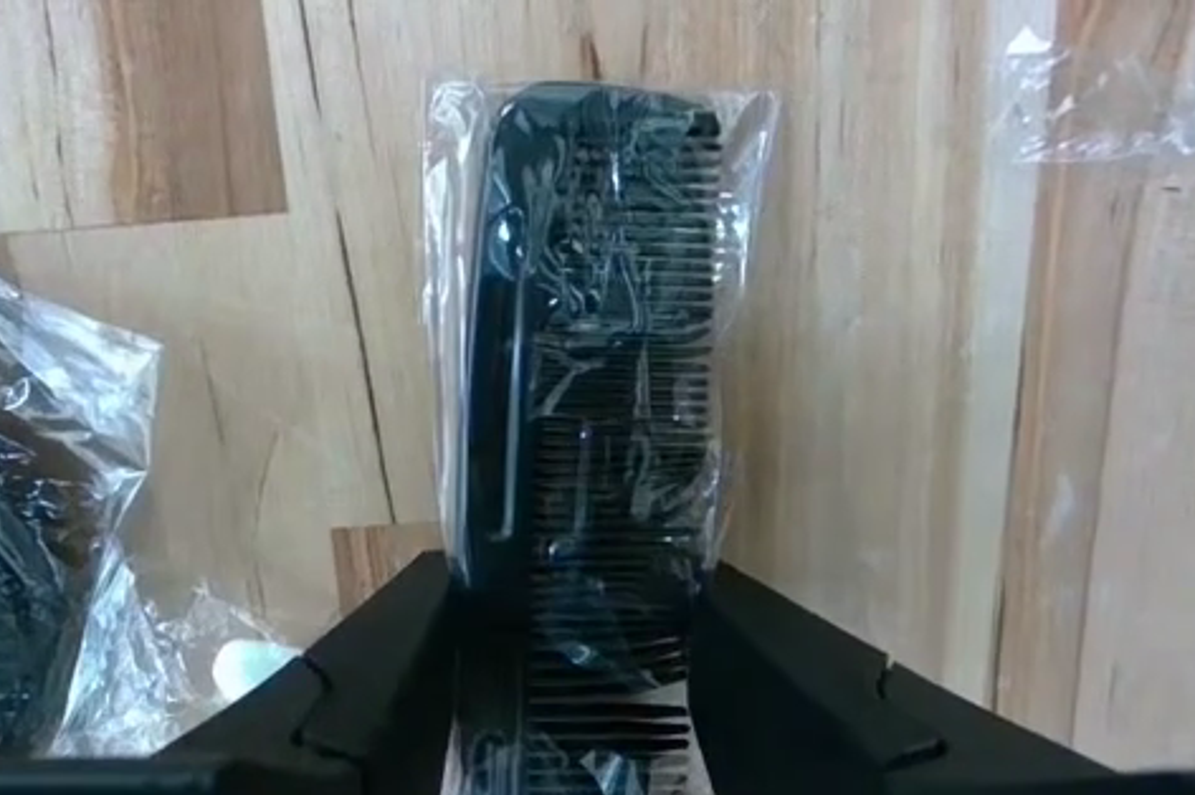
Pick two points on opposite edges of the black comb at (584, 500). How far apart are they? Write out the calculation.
Physical size ≈ 2.5 cm
Edges: (462, 492), (707, 509)
Apparent size = √((707 - 462)² + (509 - 492)²) = 246 px
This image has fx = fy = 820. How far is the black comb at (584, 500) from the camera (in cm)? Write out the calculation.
Distance from the camera = focal length × physical size / apparent size = 820 × 2.5 / 246 = 8.3 cm
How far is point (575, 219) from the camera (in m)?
0.08
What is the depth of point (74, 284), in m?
0.09
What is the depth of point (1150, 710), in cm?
10.4
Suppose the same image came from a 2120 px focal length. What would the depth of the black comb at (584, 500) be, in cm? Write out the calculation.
Distance from the camera = focal length × physical size / apparent size = 2120 × 2.5 / 246 = 21.5 cm
